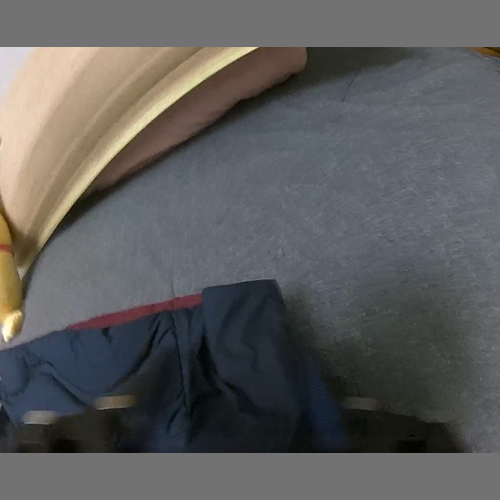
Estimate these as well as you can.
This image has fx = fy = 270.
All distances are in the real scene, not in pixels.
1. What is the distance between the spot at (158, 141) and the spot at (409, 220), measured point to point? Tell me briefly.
approx 15.9 inches
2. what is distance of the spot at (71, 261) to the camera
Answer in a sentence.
I'd estimate 15.5 inches.
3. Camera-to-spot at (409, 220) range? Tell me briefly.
Looks like 6.6 inches.
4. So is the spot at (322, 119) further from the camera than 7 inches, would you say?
yes
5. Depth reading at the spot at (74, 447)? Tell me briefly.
Around 1.9 inches.
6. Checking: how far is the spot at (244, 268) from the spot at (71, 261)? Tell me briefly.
Around 14.2 inches, point to point.
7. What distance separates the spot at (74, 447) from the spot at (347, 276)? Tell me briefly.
Close to 6.8 inches.
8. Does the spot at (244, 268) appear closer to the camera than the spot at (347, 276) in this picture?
no
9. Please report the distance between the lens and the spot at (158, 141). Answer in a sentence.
I'd estimate 16.3 inches.
